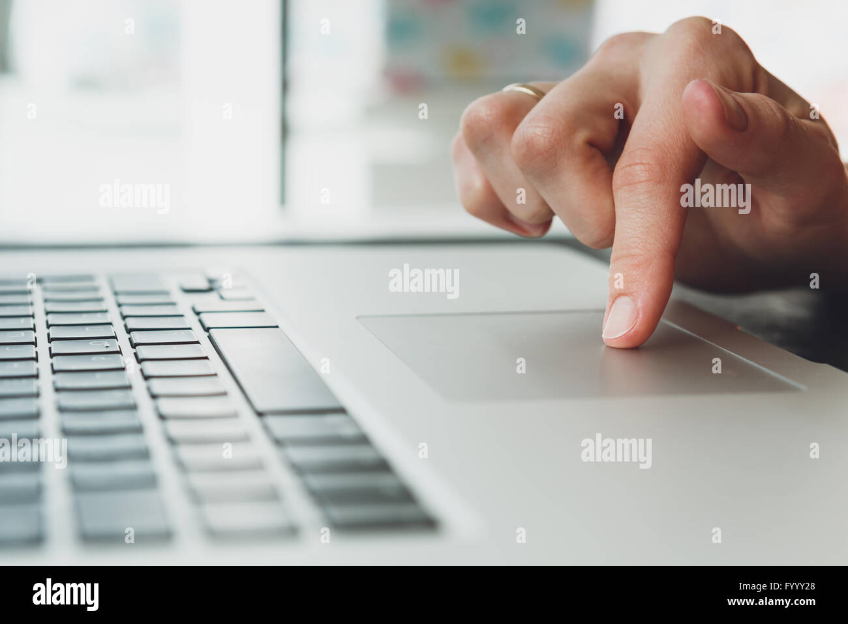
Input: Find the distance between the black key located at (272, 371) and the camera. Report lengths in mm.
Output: about 301 millimeters
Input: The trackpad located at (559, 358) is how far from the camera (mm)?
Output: about 333 millimeters
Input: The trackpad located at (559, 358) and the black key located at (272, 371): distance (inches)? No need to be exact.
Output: about 3 inches
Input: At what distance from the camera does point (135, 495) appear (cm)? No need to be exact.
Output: about 24 centimeters
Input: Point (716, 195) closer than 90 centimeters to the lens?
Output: yep
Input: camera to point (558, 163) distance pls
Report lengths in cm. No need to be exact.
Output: about 40 centimeters
